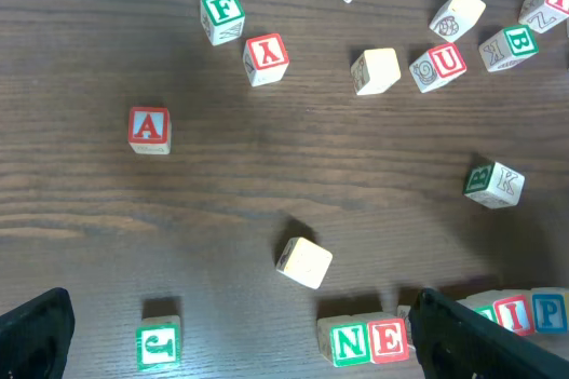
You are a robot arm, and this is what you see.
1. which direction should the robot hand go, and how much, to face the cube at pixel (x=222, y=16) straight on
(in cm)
left: 1.3 cm and up: 7.0 cm
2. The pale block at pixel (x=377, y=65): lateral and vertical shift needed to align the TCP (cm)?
right: 12.2 cm and up: 3.2 cm
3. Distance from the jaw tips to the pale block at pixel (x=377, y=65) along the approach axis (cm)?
around 25.1 cm
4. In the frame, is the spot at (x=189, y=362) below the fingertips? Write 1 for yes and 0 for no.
1
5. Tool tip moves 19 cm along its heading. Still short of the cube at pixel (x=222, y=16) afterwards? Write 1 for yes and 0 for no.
1
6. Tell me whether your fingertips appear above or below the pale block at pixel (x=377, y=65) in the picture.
below
